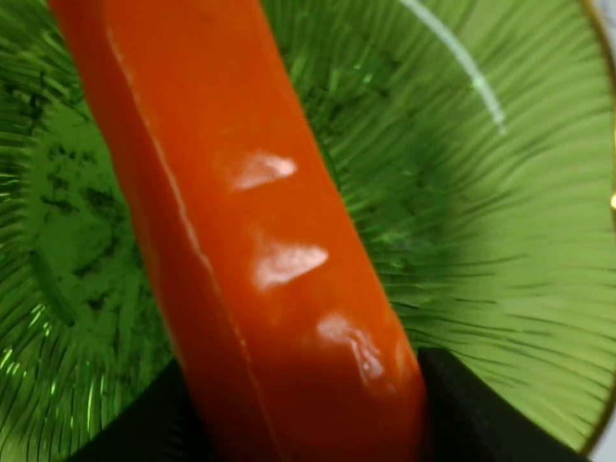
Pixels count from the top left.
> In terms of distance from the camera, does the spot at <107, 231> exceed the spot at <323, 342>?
Yes.
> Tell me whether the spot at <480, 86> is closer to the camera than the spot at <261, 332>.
No.
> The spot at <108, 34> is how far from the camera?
Roughly 8.3 cm.
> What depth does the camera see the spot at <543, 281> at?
Roughly 16.5 cm.
